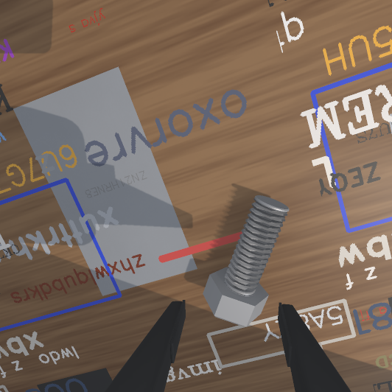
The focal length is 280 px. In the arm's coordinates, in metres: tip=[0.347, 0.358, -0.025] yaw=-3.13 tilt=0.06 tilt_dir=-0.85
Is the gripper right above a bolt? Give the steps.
Bolt: at (247, 265)
Where the gripper would land: (236, 252)
Error right in the picture ~ 0.006 m
Error up in the picture ~ -0.004 m
Picture right, in the arm's axes = (cos(yaw), sin(yaw)) = (cos(-3.13), sin(-3.13)) = (-1.000, -0.012)
Picture up, in the arm's axes = (-sin(yaw), cos(yaw)) = (0.012, -1.000)
Move = error right * picture right + error up * picture up = 0.006 * (-1.000, -0.012) + (-0.004) * (0.012, -1.000) = (-0.006, 0.004) m
New position = tip + move = (0.347, 0.358) + (-0.006, 0.004) = (0.341, 0.362) m
Length of the move = sqrt((-0.006)**2 + 0.004**2) = 0.007 m
Lined up (within 0.02 m)? 0.007 < 0.02, so yes
